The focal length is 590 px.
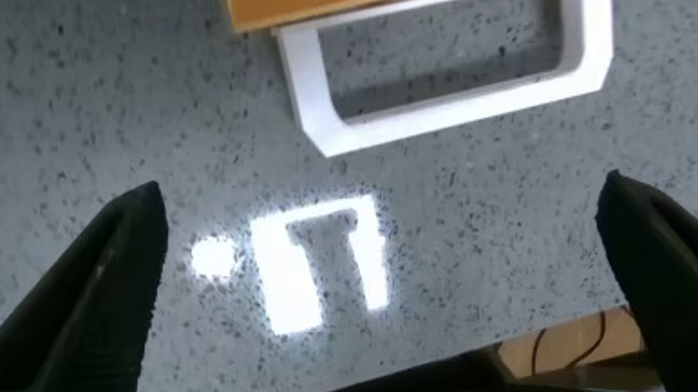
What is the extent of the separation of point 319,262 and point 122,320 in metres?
0.20

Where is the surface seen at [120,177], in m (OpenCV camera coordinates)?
(-0.102, -0.008, 0.259)

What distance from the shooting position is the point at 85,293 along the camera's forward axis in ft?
0.28

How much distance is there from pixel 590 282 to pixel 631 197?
0.816 ft

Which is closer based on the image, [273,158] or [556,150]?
[273,158]

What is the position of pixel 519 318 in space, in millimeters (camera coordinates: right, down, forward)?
(96, 69, 327)

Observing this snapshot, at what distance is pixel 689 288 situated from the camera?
8.8cm

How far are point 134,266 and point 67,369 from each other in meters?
0.03

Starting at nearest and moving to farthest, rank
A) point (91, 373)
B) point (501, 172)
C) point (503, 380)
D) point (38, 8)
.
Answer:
point (91, 373), point (38, 8), point (501, 172), point (503, 380)

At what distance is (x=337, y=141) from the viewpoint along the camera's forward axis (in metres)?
0.25

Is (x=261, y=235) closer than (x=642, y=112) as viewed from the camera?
Yes

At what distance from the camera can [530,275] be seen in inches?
12.71

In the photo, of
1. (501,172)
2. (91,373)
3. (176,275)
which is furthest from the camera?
(501,172)

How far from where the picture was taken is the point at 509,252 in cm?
31.6

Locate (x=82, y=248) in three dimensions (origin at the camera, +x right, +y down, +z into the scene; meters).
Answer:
(-0.043, 0.008, 0.092)

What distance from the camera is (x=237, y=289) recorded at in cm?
28.3

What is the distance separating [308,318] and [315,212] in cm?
5.6

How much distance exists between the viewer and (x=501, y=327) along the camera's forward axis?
1.069ft

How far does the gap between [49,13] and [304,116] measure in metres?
0.11

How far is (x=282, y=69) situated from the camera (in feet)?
0.88

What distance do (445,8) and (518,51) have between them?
0.04 meters

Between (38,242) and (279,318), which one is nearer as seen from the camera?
(38,242)

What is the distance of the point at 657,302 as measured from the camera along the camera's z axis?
9.7 centimetres
